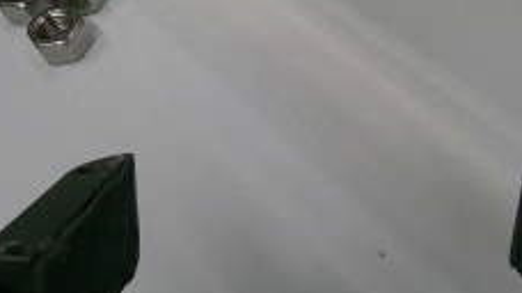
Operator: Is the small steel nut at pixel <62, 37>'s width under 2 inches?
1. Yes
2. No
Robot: 1
